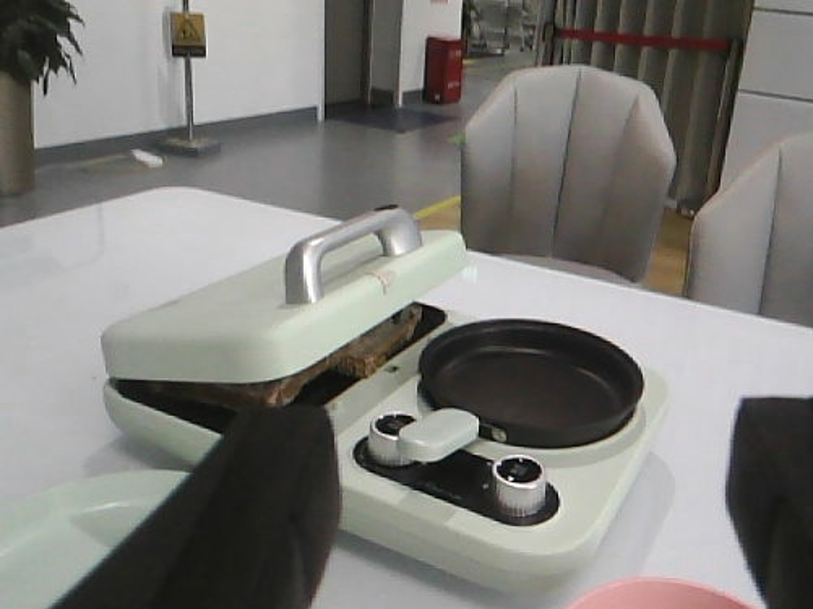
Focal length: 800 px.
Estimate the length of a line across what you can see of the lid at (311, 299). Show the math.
Actual span ≈ 25.8 cm
Edge pixels: (133, 379), (458, 235)
Span in the image = √((458 − 133)² + (379 − 235)²) = 355 px
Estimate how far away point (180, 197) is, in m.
1.147
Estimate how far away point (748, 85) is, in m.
3.227
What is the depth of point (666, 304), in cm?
92.8
